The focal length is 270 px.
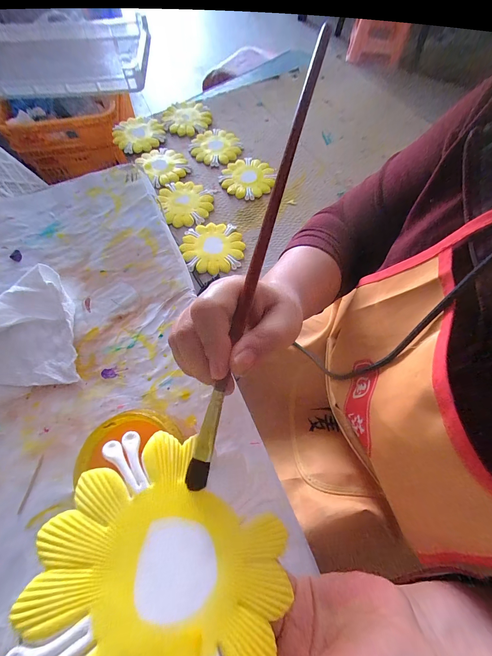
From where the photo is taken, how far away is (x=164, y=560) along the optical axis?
0.451 feet

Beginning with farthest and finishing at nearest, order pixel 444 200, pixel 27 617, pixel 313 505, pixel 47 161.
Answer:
pixel 47 161, pixel 313 505, pixel 444 200, pixel 27 617

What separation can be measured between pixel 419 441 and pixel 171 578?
0.160 m

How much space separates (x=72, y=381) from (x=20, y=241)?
0.239 metres

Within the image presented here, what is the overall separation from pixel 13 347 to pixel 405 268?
1.415ft

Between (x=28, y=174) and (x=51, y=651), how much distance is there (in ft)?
3.294

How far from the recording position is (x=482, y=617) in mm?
164

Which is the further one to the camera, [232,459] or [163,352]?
[163,352]

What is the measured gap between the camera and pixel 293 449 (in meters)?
0.404

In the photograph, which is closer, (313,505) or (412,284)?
(412,284)

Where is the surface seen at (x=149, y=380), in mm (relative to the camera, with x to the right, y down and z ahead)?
(-116, 63, 326)

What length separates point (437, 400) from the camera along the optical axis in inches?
6.39

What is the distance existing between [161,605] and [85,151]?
45.87 inches

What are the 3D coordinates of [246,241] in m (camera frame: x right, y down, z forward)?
(0.002, -0.175, 0.554)

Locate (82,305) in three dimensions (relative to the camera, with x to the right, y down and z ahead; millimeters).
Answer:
(-216, -30, 362)

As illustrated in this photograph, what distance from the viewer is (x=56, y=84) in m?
0.828

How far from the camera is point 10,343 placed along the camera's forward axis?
332 mm

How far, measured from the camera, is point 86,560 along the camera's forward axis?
0.130m

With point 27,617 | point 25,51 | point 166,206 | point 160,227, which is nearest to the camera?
point 27,617

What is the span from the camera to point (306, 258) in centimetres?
27.1

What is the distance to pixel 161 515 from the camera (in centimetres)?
14.7

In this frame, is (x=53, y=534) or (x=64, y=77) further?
(x=64, y=77)

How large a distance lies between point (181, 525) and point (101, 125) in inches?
40.54
